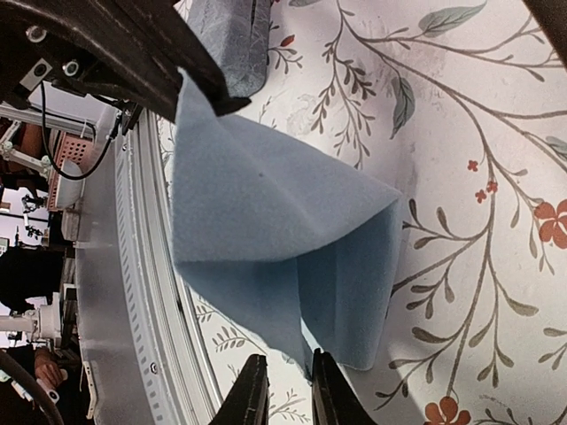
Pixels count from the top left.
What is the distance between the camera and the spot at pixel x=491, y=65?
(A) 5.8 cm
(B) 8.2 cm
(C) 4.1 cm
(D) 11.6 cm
B
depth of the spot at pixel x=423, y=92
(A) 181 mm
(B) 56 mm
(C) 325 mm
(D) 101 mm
D
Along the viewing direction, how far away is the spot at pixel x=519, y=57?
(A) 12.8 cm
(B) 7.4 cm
B
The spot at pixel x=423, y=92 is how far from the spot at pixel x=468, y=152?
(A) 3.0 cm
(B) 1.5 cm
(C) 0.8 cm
A
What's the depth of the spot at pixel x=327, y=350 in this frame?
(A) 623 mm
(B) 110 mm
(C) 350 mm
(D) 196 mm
B
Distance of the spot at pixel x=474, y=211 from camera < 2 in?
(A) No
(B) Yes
A
